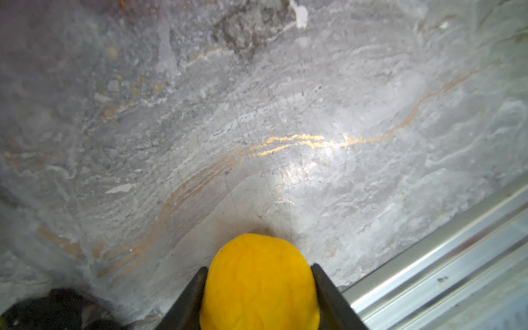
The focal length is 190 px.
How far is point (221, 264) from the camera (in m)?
0.08
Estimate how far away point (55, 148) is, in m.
0.08
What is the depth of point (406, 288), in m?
0.13
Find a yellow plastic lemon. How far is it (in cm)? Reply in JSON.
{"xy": [259, 293], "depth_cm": 6.7}
